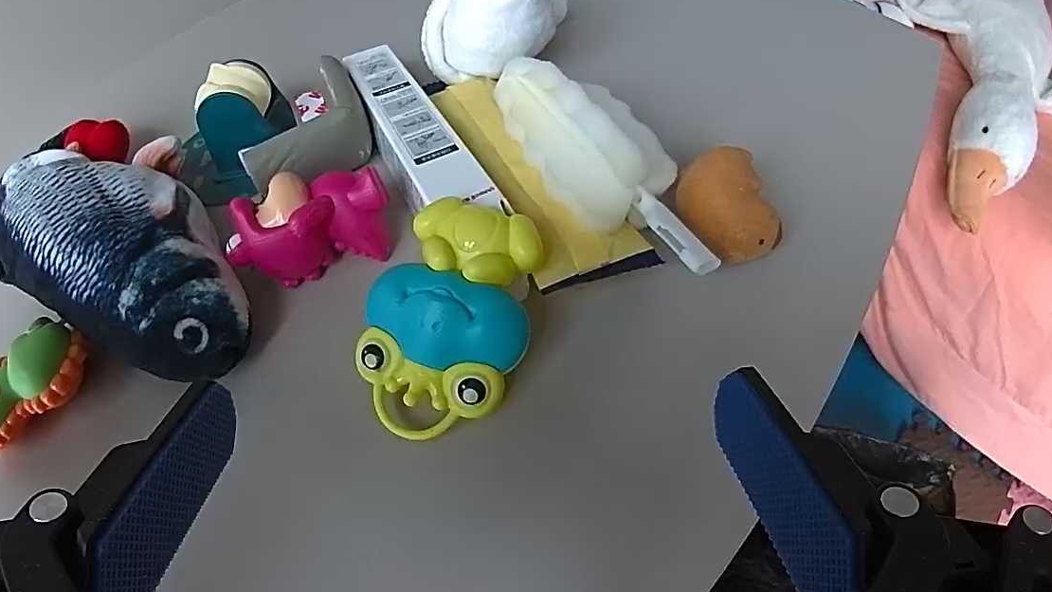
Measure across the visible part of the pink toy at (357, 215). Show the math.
True span ≈ 2.5 cm
Edge pixels: (330, 228), (388, 201)
Span in pixels = √((388 - 330)² + (228 - 201)²) = 64 px
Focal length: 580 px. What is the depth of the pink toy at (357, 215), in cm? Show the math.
Depth = focal length · true span / span in pixels = 580 · 2.5 / 64 = 22.7 cm
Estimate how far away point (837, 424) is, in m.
0.832
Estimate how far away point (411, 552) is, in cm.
15.1
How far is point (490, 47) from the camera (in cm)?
26.9
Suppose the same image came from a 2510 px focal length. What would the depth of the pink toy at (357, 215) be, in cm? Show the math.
Depth = focal length · true span / span in pixels = 2510 · 2.5 / 64 = 98.0 cm
